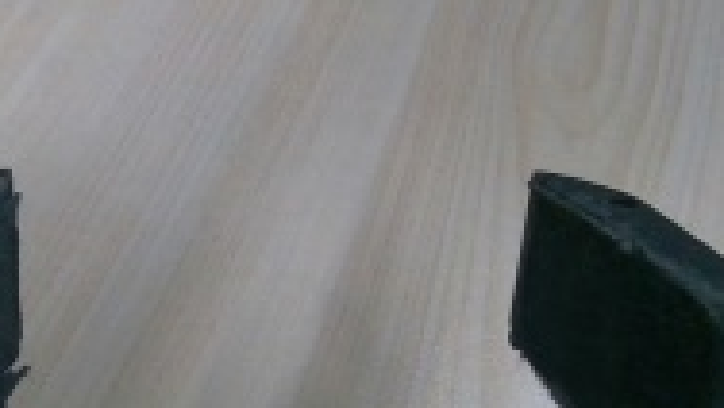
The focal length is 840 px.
**Which has more distance from the camera: the surface at [648, 394] or the surface at [498, 344]?**
It would be the surface at [498, 344].

**Which has more distance from the camera: the surface at [710, 232] or the surface at [602, 286]?**
It would be the surface at [710, 232].

**Which has more distance from the camera: the surface at [225, 221] or the surface at [587, 340]?**
It would be the surface at [225, 221].

**Straight-line distance, the surface at [225, 221] to the surface at [648, 394]? Roughly is fine.**
About 10 cm.

**How far apart are the surface at [498, 344] and the surface at [710, 232] in real space, point to point? Roughly is fine.**
roughly 5 cm

**Please report the distance between the lens and the surface at [333, 359]. Roughly is fine.**
Somewhere near 15 cm.

